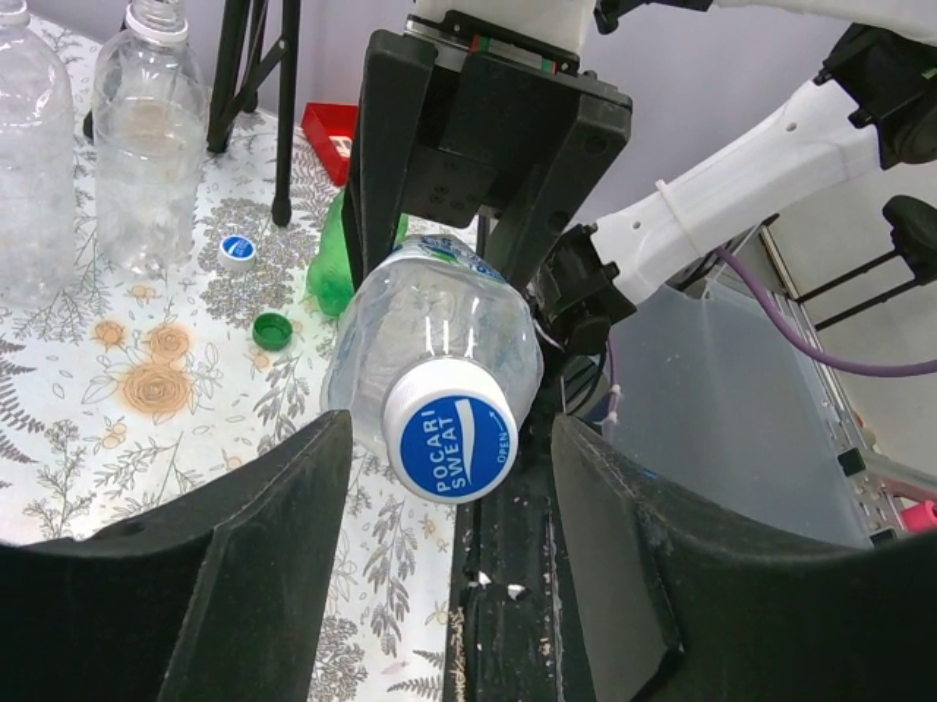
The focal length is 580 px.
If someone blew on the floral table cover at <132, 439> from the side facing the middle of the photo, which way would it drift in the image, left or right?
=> left
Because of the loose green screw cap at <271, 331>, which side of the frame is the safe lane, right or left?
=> right
